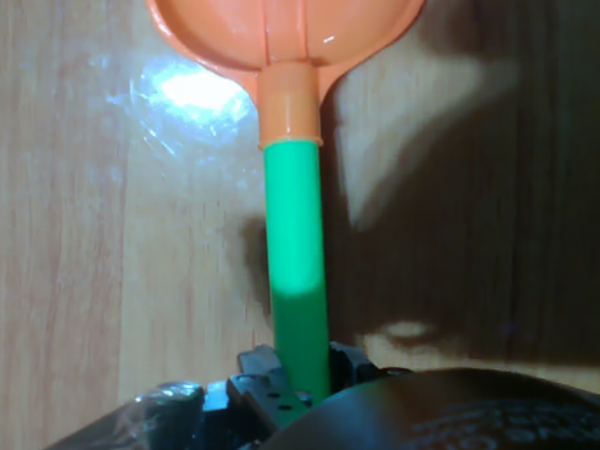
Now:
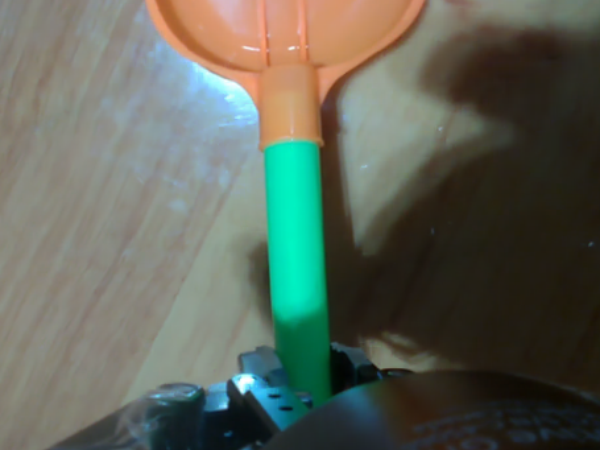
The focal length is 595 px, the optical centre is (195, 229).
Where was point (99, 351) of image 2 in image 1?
[73, 384]
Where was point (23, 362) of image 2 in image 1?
[10, 421]
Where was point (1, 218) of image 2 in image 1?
out of view
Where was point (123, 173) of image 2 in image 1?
[25, 206]
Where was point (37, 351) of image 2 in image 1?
[18, 405]
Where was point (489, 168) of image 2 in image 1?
hidden
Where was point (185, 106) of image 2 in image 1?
[53, 121]
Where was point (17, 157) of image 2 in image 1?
out of view
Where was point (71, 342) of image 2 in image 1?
[45, 385]
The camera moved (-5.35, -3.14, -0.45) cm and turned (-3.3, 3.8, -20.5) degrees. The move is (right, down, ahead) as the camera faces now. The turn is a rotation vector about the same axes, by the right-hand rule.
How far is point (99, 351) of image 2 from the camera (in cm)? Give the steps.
Match in image 1: (73, 384)
Lens distortion: small
With the camera's turn undone = (73, 384) rotated by (3.3, -3.8, 20.5) degrees = (-8, 291)
Disparity in x = -8 - 99 = -107 px
Pixels from centre = -8 - 195 = -203 px
Depth = (focal length * move right - pixels from centre * move ahead) / disparity = (595 * (-5.35) - (-203) * (-0.45)) / (-107) = (-3183.25 - 91.35) / (-107) = -3274.6 / (-107) = 30.6 cm
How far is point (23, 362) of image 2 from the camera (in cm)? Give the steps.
Match in image 1: (10, 421)
Lens distortion: small
With the camera's turn undone = (10, 421) rotated by (3.3, -3.8, 20.5) degrees = (-81, 305)
Disparity in x = -81 - 23 = -104 px
Pixels from centre = -81 - 195 = -276 px
Depth = (focal length * move right - pixels from centre * move ahead) / disparity = (595 * (-5.35) - (-276) * (-0.45)) / (-104) = (-3183.25 - 124.2) / (-104) = -3307.45 / (-104) = 31.8 cm
